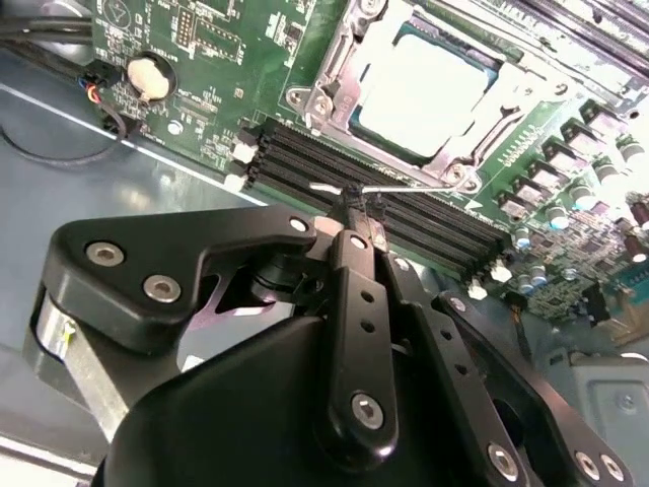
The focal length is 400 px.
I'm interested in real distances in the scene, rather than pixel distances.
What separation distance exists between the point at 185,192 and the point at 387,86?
4.53 inches

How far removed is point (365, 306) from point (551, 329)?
8.69 inches

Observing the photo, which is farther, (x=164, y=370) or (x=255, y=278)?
(x=255, y=278)

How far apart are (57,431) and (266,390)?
0.107 meters

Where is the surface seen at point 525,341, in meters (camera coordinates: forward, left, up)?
(0.228, -0.116, -0.057)

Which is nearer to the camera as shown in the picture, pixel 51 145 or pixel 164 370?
pixel 164 370

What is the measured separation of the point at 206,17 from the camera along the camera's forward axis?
0.546ft

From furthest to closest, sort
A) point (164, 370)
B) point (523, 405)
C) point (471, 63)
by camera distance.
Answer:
1. point (471, 63)
2. point (523, 405)
3. point (164, 370)

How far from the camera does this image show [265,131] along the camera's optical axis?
18.9 cm

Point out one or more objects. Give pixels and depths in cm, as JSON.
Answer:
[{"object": "thin locking lever", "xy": [408, 190], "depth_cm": 20.2}, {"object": "cpu cover", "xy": [340, 76], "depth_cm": 16.6}]

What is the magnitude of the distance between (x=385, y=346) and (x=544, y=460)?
40mm

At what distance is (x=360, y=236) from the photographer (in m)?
0.123

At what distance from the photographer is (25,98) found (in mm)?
205

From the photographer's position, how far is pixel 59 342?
2.82 inches

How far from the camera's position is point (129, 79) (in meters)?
0.188

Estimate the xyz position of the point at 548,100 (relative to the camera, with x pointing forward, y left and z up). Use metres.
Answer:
(0.160, -0.090, 0.056)

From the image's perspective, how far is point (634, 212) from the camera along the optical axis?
0.609ft

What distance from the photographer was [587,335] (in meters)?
0.232
